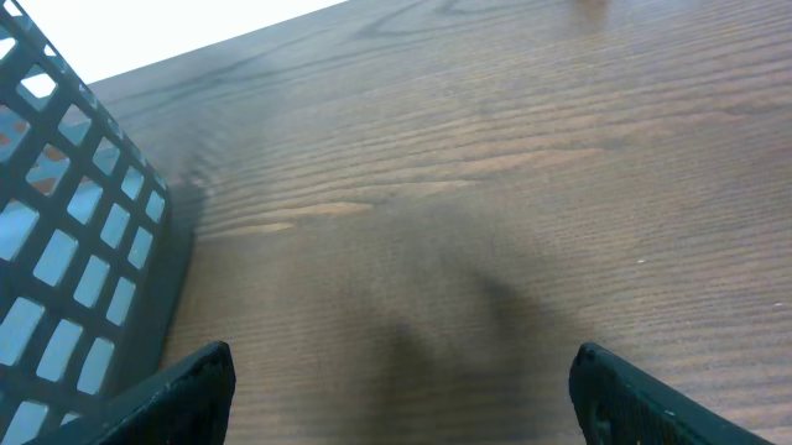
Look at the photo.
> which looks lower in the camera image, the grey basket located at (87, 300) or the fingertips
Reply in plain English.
The fingertips are lower in the camera image.
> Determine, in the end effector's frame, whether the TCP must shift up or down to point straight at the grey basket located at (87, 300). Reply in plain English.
Move the gripper down.
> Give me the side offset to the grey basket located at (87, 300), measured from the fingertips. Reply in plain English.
For the grey basket: 15.4 centimetres left.
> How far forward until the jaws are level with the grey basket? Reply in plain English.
8.9 centimetres.
